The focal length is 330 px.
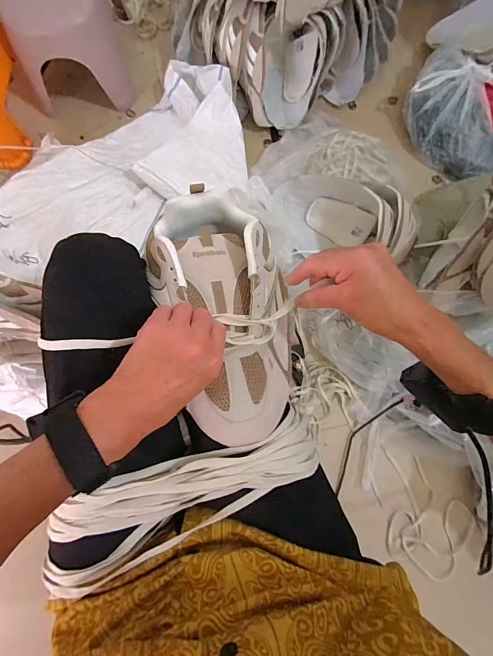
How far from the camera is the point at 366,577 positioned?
313 mm

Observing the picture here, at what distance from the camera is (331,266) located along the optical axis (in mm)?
273

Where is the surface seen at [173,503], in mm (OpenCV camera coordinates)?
(-72, 169, 316)

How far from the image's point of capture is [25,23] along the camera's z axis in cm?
59.6

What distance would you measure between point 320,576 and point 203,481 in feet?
0.422

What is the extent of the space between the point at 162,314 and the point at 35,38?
2.457 feet

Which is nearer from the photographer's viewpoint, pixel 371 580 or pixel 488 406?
pixel 488 406

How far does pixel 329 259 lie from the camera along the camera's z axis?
0.273 metres

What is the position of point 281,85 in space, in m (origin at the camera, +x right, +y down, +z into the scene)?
(0.077, -0.559, 0.754)

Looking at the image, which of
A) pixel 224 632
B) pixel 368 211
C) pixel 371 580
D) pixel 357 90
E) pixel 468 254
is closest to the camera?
pixel 224 632

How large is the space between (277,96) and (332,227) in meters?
0.348

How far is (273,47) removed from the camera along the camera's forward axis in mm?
760

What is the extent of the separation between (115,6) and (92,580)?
3.598 feet

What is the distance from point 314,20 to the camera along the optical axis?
67.0 centimetres

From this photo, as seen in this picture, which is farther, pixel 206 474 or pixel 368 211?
pixel 368 211

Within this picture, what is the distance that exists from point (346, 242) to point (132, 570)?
0.659 meters

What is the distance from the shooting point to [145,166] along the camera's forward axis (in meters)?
0.658

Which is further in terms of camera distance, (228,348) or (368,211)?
(368,211)

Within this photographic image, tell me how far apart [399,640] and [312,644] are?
0.060m

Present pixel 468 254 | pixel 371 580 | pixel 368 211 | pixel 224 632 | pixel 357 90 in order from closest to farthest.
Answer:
1. pixel 224 632
2. pixel 371 580
3. pixel 468 254
4. pixel 368 211
5. pixel 357 90

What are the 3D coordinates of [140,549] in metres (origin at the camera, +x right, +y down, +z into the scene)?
(-0.103, 0.211, 0.311)

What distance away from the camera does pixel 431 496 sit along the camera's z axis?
0.697 m

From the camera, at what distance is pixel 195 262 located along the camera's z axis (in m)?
0.327
